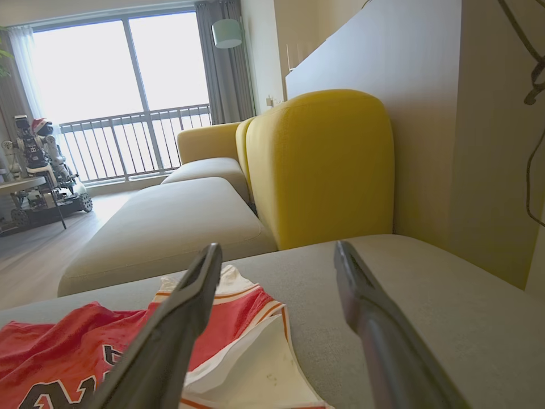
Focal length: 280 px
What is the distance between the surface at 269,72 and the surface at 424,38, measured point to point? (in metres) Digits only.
1.76
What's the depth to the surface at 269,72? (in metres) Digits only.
2.14
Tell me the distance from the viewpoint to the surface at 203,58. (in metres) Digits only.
3.11
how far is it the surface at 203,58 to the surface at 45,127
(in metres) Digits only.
1.71
